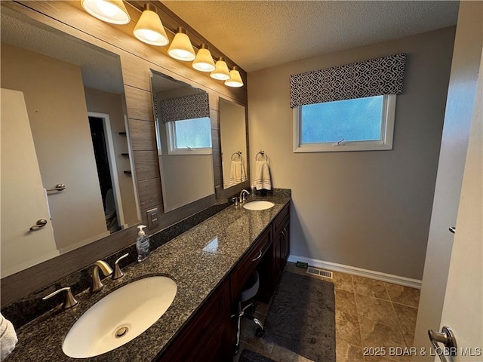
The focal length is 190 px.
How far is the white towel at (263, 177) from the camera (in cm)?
238.3
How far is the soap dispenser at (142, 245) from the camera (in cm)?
110.4
